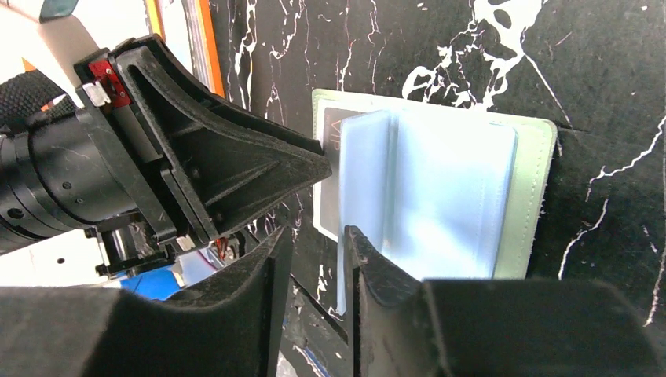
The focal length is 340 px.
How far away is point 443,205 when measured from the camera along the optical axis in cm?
16.8

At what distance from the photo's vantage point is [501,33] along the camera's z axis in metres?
0.138

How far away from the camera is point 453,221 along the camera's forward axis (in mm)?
166

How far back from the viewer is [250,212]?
19.2 centimetres

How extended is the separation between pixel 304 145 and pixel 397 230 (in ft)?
0.261

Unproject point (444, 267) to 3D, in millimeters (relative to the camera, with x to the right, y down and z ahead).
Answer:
(57, 39, 174)

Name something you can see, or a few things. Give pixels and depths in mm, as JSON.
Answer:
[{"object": "raised sleeve leaf", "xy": [365, 181], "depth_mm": 182}]

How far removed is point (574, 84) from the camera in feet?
0.402

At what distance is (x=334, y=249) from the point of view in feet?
0.883

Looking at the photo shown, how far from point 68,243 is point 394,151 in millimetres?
395

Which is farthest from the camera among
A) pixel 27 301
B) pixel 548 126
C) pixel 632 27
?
pixel 548 126

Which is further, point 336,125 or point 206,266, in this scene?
point 206,266

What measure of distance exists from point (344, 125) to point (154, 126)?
0.280 feet

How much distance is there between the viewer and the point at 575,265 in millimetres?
136

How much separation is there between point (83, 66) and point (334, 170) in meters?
0.135

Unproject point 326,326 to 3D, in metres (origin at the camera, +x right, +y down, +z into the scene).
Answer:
(-0.007, 0.123, 0.312)

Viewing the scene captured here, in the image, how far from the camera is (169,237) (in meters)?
0.173

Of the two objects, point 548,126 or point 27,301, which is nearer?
point 27,301
